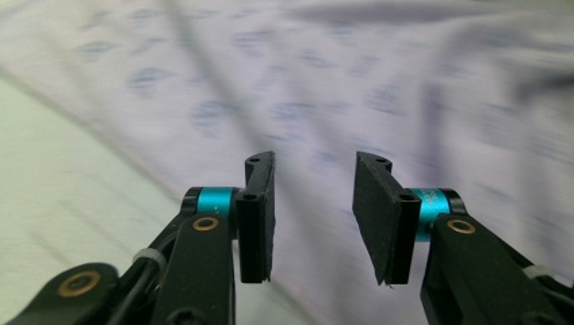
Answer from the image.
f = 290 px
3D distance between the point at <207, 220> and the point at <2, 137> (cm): 20.0
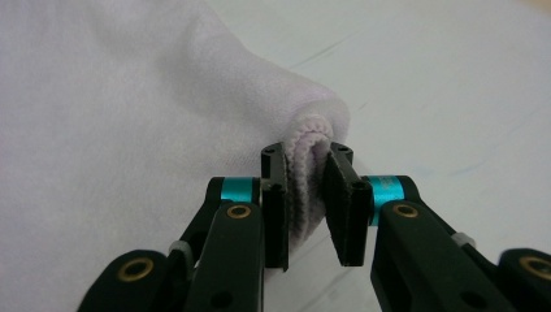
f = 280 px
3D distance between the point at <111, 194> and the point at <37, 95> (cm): 11.8
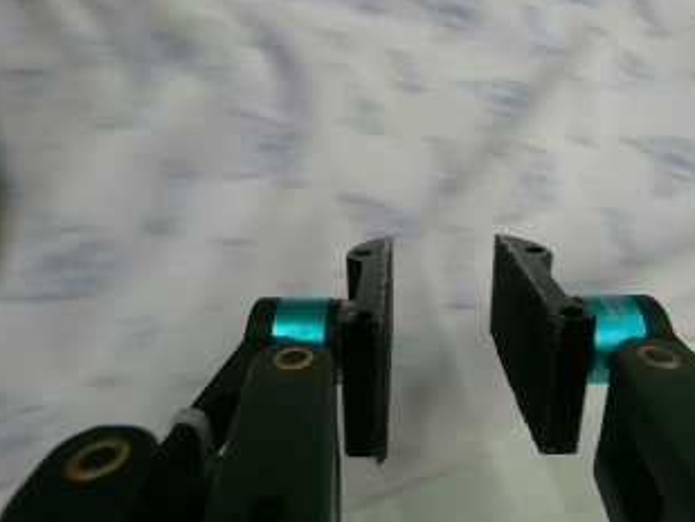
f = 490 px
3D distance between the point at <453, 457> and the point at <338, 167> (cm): 10.4
